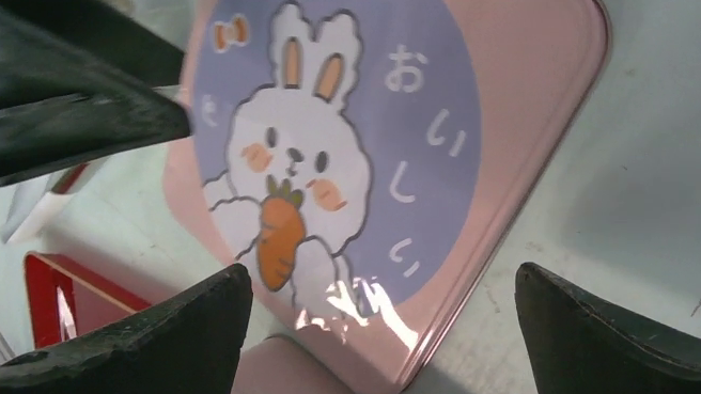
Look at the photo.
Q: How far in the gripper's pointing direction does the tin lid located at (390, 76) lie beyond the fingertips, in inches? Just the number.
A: 3.1
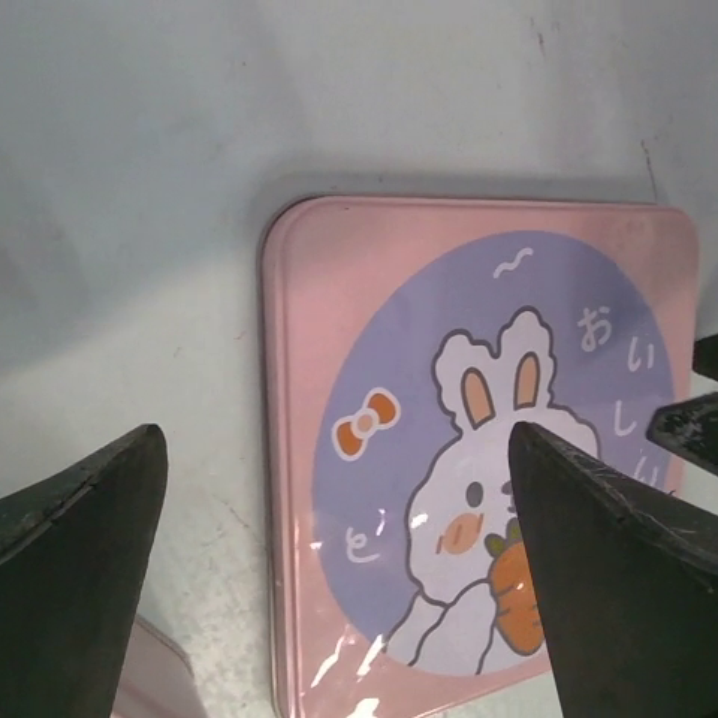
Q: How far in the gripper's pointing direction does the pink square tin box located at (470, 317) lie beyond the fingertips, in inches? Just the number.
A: 2.7
